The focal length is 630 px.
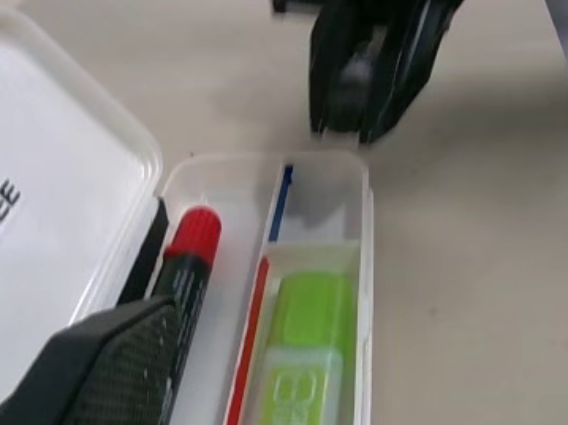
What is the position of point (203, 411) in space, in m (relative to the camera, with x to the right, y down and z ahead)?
(-0.026, 0.064, 0.198)

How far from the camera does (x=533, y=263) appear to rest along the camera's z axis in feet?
0.76

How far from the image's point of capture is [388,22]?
0.24 m

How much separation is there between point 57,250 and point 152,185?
5.9cm

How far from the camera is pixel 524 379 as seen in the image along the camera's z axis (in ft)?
0.63

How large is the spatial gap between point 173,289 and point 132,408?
146 millimetres

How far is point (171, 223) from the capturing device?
268 mm

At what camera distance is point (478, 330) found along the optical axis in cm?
21.0

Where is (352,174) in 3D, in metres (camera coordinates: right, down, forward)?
(0.030, -0.016, 0.275)

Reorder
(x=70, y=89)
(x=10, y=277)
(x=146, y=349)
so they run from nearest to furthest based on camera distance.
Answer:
(x=146, y=349) < (x=10, y=277) < (x=70, y=89)

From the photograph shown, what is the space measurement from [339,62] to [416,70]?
0.03m

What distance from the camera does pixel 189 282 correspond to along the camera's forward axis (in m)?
0.23

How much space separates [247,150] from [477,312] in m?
0.14

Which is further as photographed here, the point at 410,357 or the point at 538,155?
the point at 538,155

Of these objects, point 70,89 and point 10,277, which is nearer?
point 10,277

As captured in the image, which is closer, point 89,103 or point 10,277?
point 10,277

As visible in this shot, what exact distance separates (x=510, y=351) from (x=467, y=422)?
3.2 cm

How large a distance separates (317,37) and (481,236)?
0.328 feet

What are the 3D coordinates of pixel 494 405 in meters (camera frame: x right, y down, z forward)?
(0.066, 0.061, 0.187)

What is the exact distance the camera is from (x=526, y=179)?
0.891 feet

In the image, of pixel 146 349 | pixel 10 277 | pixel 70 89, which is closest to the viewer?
pixel 146 349

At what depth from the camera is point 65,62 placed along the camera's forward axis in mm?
265

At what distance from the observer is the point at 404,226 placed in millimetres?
257
